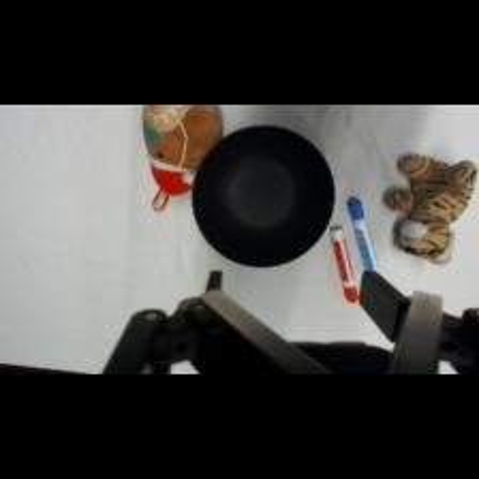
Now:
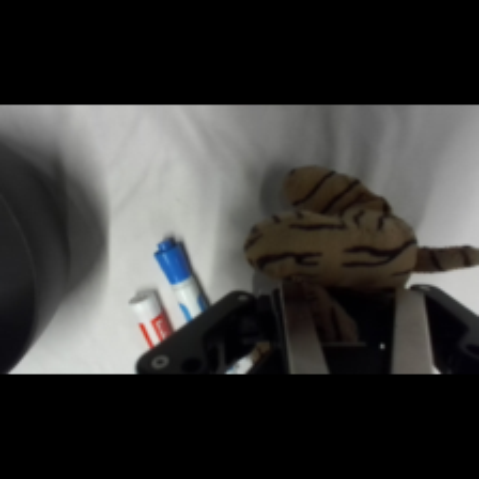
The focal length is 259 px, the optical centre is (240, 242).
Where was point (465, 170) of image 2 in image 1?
out of view
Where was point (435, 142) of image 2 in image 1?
out of view
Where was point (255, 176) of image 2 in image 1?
[398, 168]
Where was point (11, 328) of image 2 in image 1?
[277, 243]
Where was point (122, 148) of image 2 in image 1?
[337, 156]
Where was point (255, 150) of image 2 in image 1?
[399, 156]
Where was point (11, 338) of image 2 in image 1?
[283, 246]
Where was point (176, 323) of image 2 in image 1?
[348, 244]
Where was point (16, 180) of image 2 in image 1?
[320, 169]
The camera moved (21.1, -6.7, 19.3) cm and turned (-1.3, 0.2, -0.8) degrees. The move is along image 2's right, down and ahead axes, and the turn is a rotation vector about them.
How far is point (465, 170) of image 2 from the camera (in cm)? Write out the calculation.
Match in image 1: out of view, so can't triangulate
Depth ≈ 15.9 cm
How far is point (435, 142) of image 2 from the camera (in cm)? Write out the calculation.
Match in image 1: out of view, so can't triangulate
Depth ≈ 15.5 cm
